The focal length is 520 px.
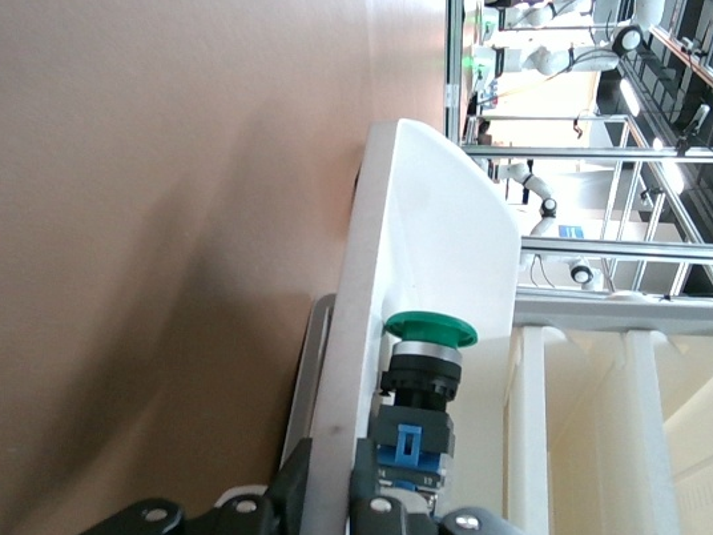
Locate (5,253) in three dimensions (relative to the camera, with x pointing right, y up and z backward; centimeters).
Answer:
(-8.5, 0.3, -12.6)

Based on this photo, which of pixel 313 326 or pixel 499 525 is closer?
pixel 499 525

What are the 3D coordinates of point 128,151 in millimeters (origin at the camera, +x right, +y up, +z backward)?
(-74, 38, -169)

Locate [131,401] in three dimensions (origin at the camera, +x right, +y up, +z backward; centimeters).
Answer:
(-7.7, -4.6, -17.6)

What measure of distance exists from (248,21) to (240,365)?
16.5cm

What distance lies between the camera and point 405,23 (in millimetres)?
669

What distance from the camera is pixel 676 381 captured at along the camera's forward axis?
0.37 m

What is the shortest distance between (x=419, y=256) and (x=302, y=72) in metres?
0.14

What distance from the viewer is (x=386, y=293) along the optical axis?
0.23m

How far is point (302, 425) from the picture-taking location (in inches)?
12.77

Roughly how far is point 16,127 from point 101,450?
0.324 feet

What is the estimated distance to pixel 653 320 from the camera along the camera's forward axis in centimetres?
32.9

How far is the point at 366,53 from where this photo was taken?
1.577ft

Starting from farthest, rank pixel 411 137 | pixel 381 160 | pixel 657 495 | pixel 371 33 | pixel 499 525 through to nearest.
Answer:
1. pixel 371 33
2. pixel 657 495
3. pixel 411 137
4. pixel 381 160
5. pixel 499 525

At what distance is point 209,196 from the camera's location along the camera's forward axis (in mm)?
220

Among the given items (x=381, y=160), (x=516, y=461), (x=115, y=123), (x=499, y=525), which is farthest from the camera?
(x=516, y=461)

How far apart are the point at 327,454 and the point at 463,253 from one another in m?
0.17

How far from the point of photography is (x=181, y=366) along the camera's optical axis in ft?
0.68

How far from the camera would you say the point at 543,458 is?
0.30 meters

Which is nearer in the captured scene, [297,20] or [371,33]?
[297,20]

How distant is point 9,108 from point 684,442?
1.464 feet

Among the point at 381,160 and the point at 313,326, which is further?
the point at 313,326

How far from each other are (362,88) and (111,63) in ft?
1.11
